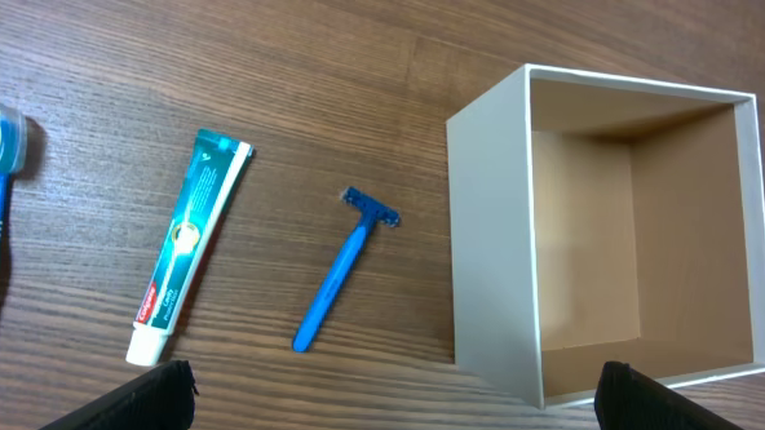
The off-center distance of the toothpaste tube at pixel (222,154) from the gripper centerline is 108 mm to the left.
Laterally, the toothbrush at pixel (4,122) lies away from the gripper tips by 205 mm to the left.
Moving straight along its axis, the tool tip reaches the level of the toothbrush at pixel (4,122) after 149 mm.
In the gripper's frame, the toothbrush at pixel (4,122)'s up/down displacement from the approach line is 29 mm up.
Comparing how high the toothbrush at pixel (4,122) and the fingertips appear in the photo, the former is higher.
